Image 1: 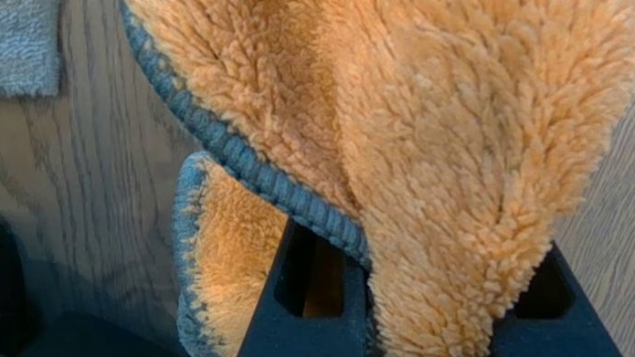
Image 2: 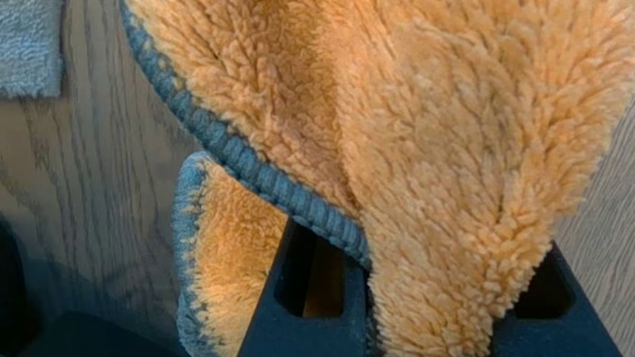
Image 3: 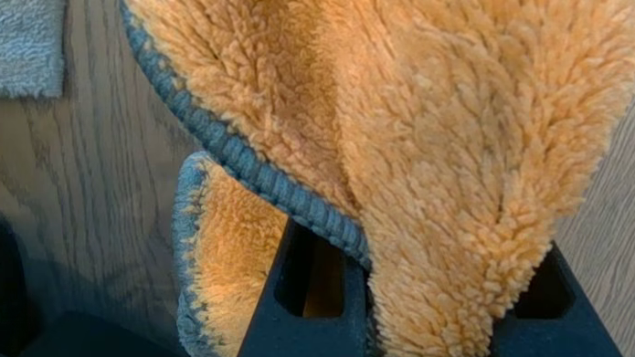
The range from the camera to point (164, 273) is 52.9 cm.
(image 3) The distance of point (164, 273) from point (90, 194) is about 9.4 cm.
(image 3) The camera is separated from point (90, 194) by 49.9 cm.
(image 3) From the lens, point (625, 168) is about 45.0 cm away.
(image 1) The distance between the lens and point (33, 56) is 41.8 cm.
